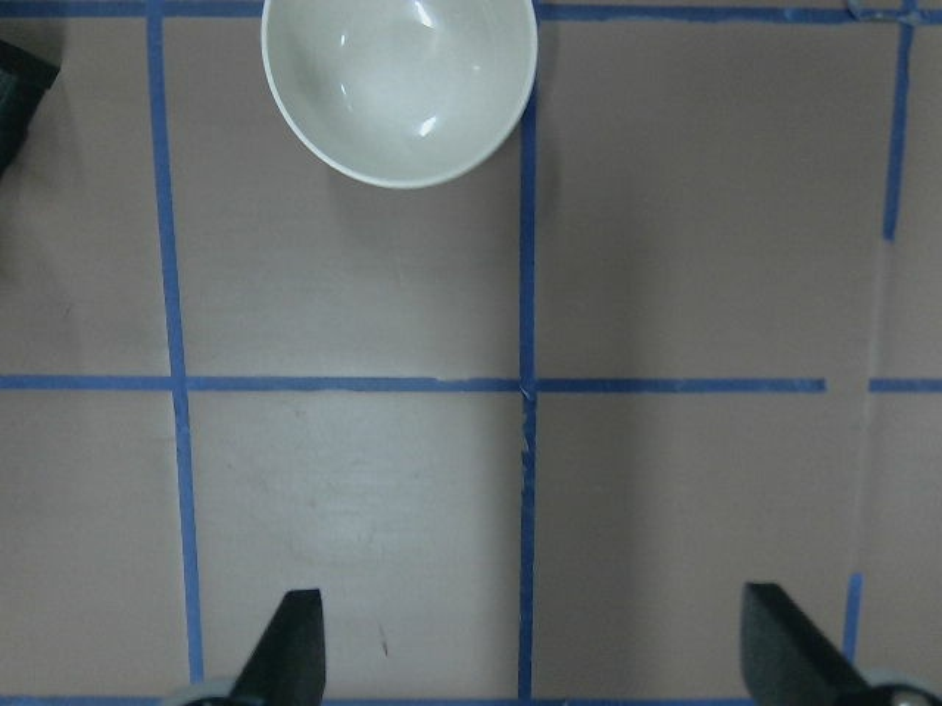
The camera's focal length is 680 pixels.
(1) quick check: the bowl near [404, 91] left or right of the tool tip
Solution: left
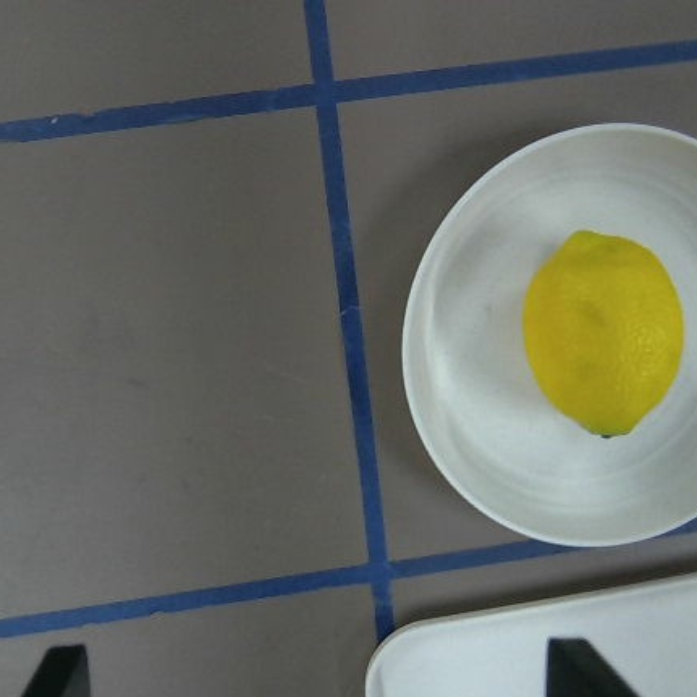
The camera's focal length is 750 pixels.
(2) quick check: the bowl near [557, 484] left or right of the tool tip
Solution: right
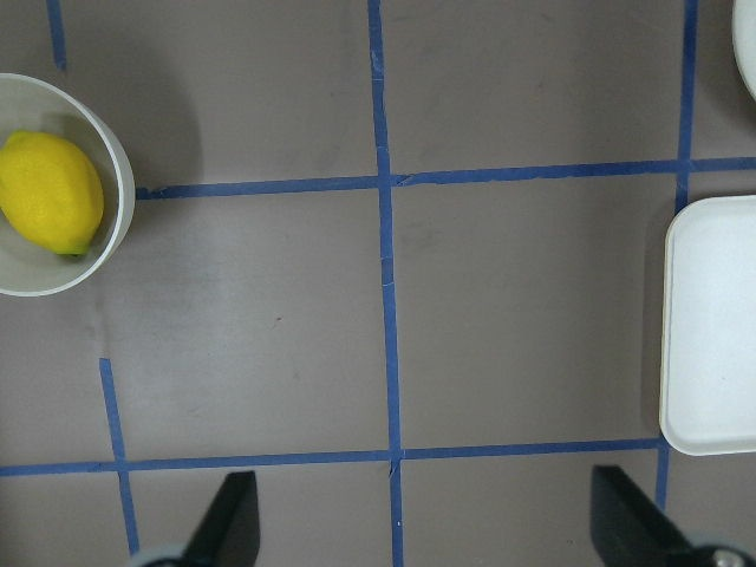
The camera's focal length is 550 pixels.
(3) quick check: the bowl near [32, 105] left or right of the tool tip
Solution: left
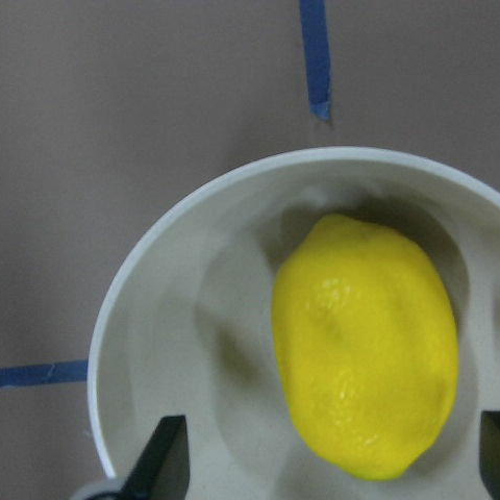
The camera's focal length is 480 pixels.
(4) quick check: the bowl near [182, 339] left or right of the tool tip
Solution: left
